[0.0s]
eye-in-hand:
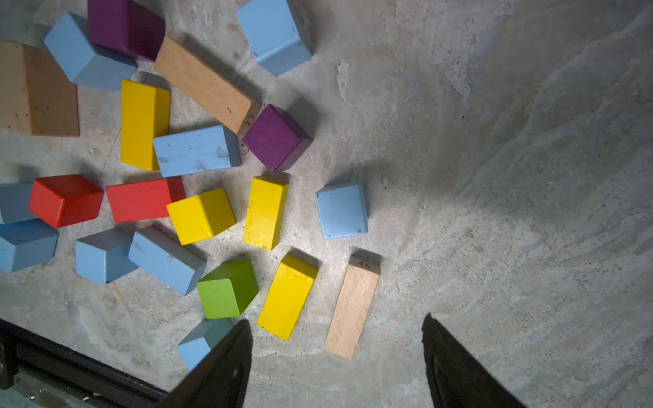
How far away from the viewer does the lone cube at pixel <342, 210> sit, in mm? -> approx. 149 millimeters
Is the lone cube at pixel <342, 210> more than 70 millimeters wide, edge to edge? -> no
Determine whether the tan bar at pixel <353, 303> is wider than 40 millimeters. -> no
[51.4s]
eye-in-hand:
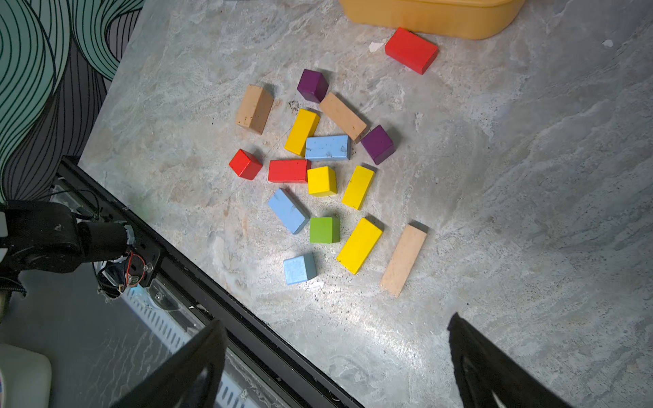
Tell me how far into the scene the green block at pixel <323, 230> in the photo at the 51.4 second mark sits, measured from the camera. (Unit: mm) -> approx. 287 millimeters
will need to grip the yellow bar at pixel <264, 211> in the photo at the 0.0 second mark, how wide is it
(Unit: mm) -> approx. 28 millimeters
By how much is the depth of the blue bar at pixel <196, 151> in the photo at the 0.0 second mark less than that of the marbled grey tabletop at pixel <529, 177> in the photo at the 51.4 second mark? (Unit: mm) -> 78 millimeters
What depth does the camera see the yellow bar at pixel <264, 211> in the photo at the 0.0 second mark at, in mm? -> approx. 175 millimeters
